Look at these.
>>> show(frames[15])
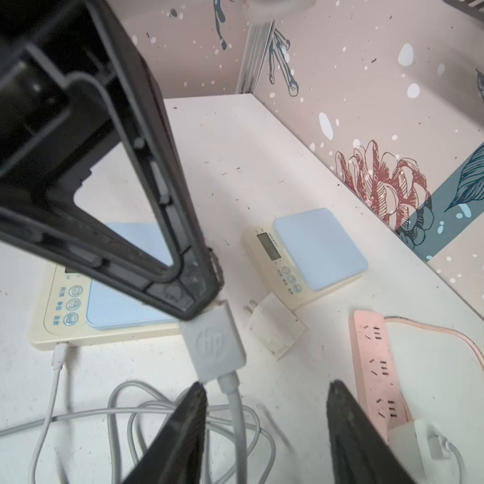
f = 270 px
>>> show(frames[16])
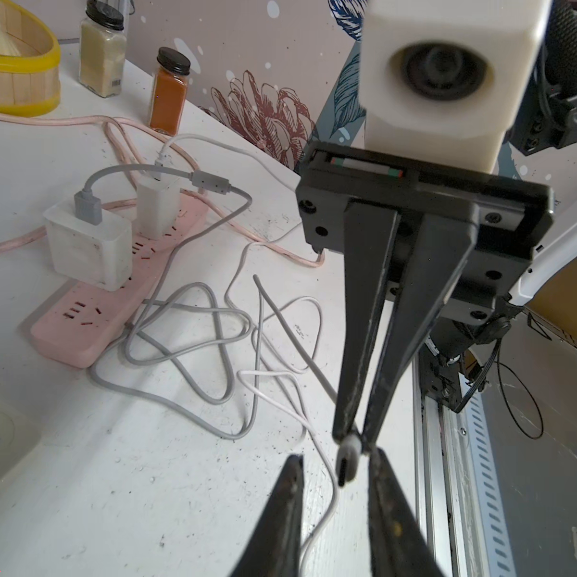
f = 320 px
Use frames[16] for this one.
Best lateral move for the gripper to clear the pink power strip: right.
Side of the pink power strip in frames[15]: right.
